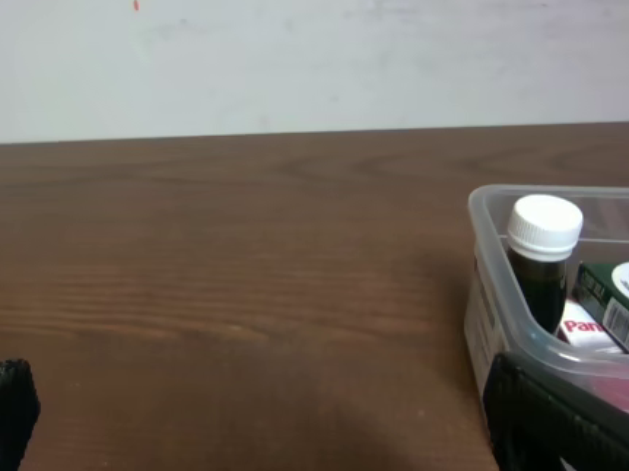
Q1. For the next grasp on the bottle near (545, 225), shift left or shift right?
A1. It's right for the bottle near (545, 225).

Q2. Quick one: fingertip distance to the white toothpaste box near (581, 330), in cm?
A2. roughly 24.6 centimetres

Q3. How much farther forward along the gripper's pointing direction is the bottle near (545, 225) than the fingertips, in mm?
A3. About 122 millimetres, forward only.

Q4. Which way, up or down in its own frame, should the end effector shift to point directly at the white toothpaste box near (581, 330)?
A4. It's down in the gripper's frame.

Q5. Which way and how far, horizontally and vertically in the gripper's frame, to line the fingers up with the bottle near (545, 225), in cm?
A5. It's 13.7 centimetres to the right and 2.9 centimetres down.

